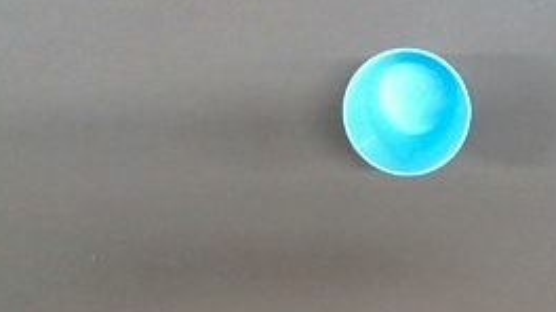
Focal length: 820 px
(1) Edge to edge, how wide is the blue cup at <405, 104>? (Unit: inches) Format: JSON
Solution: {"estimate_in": 3.2}
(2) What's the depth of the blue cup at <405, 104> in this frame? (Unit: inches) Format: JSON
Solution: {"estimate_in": 21.5}
